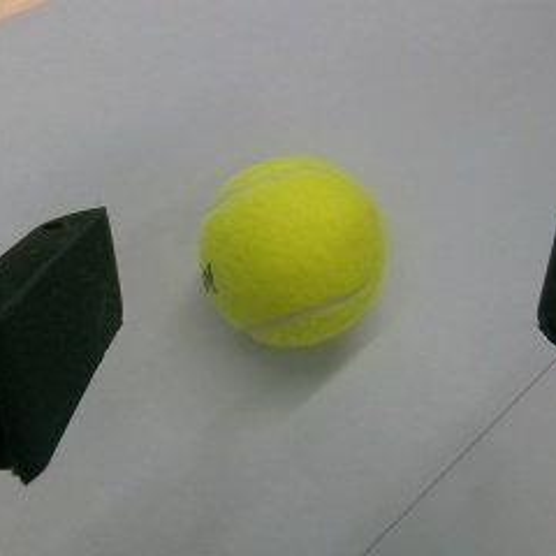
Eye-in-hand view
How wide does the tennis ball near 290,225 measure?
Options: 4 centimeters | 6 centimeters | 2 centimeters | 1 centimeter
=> 6 centimeters
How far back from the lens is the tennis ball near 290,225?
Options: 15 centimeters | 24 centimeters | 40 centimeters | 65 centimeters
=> 15 centimeters
